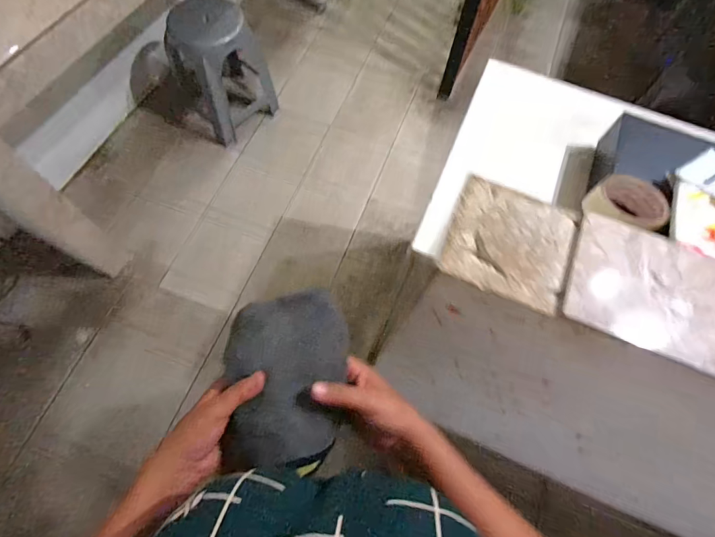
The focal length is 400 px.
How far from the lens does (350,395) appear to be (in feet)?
1.266

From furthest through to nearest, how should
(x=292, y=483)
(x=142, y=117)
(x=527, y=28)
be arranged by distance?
(x=527, y=28), (x=142, y=117), (x=292, y=483)

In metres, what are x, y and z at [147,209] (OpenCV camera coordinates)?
(-0.827, -0.232, 1.576)

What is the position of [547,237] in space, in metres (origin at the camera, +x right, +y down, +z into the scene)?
(0.200, -0.033, 0.426)

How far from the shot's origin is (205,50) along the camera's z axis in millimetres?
1474

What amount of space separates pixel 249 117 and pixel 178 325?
3.123 feet

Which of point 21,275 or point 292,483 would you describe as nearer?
point 292,483

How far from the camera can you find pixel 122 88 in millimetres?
1710

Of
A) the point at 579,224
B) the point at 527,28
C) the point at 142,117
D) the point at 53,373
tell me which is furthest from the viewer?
the point at 527,28

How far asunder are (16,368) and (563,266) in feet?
5.612

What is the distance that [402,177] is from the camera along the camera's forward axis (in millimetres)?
1723

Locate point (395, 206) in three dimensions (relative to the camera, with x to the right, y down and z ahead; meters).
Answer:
(0.156, -0.259, 1.677)

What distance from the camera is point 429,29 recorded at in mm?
2082

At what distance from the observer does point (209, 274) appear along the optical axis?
1.622 metres

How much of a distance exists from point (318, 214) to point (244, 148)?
0.474m

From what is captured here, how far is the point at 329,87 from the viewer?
189.7 centimetres

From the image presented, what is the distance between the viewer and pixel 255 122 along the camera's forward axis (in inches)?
71.19

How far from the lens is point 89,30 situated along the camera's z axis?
1.027 meters

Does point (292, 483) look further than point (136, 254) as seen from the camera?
No

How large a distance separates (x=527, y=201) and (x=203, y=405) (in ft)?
1.320

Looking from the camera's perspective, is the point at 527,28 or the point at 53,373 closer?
the point at 53,373

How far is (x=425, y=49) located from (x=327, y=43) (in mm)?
487

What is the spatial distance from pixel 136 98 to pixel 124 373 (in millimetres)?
1186
